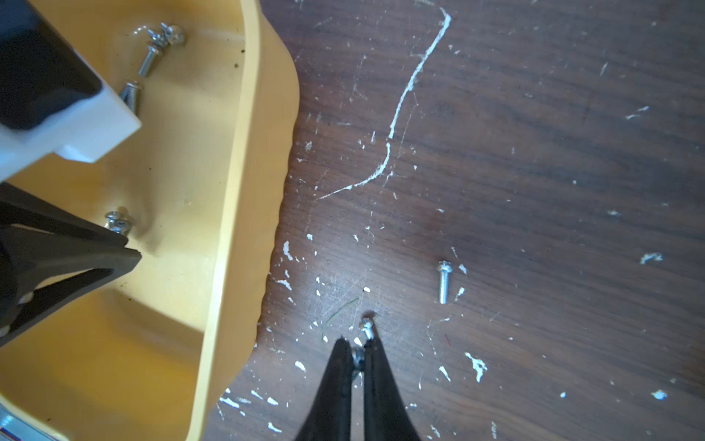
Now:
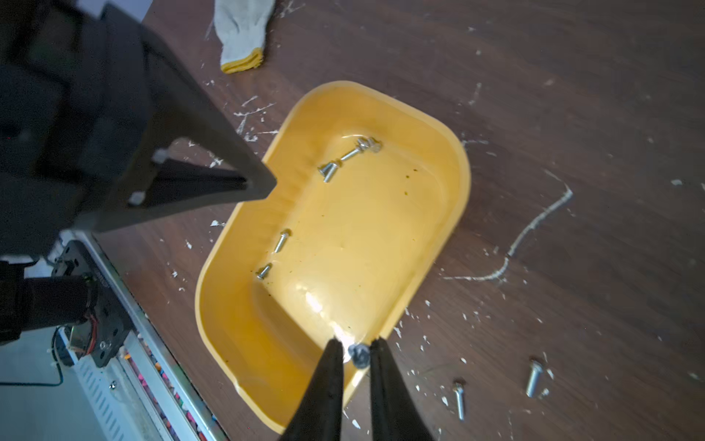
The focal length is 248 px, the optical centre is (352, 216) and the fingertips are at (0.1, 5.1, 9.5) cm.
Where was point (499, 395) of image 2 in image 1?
[413, 313]
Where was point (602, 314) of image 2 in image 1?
[508, 176]
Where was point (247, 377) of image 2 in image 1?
[87, 425]
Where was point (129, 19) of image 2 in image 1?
out of view
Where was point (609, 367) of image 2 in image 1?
[524, 237]
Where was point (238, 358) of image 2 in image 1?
[75, 404]
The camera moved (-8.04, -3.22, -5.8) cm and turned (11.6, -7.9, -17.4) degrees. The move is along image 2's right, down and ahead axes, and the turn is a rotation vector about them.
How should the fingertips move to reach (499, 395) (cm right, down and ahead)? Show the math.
In image 1: (413, 313)
Lens distortion: small
Corrected for the turn = (413, 313) rotated by (-11.6, 7.9, 17.4) degrees = (414, 404)
Disparity in x = 414 - 499 = -85 px
Pixels from centre = 414 - 352 = 62 px
Depth = (focal length * move right - pixels from centre * move ahead) / disparity = (248 * (-8.04) - 62 * (-5.8)) / (-85) = (-1993.92 - (-359.6)) / (-85) = -1634.32 / (-85) = 19.2 cm
Right of the camera: about 11.4 cm
Down from the camera: about 13.0 cm
From the fingertips = (right, down, depth) - fingertips = (11.4, 13.0, 19.2) - (0.1, 5.1, 9.5) = (11.3, 7.9, 9.7) cm
Would closing now pinch that exact spot? no
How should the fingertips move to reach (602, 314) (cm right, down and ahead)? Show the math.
In image 1: (508, 176)
Lens distortion: small
Corrected for the turn = (508, 176) rotated by (-11.6, 7.9, 17.4) degrees = (559, 284)
Disparity in x = 559 - 602 = -43 px
Pixels from centre = 559 - 352 = 207 px
Depth = (focal length * move right - pixels from centre * move ahead) / disparity = (248 * (-8.04) - 207 * (-5.8)) / (-43) = (-1993.92 - (-1200.6)) / (-43) = -793.32 / (-43) = 18.4 cm
Right of the camera: about 18.6 cm
Down from the camera: about 6.9 cm
From the fingertips = (right, down, depth) - fingertips = (18.6, 6.9, 18.4) - (0.1, 5.1, 9.5) = (18.5, 1.8, 8.9) cm
Would closing now pinch that exact spot? no
